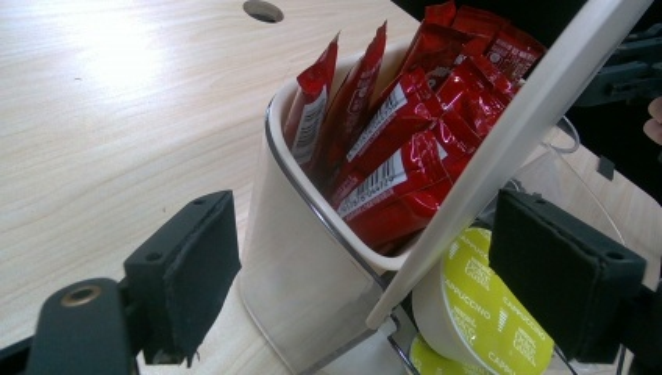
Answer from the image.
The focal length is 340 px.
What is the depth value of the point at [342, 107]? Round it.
13 cm
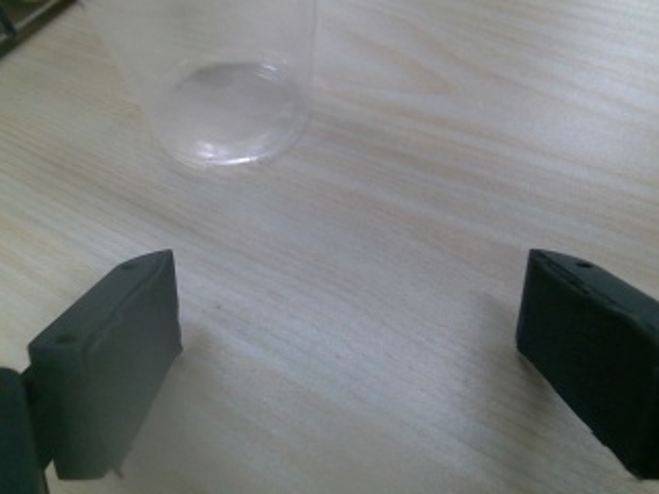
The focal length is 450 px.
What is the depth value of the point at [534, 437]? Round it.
10 cm
